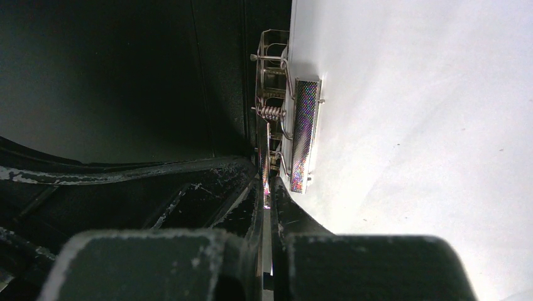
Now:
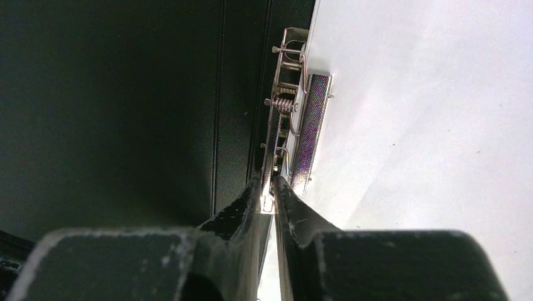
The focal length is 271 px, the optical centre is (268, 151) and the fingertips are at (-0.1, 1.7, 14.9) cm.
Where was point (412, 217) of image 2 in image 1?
[422, 212]
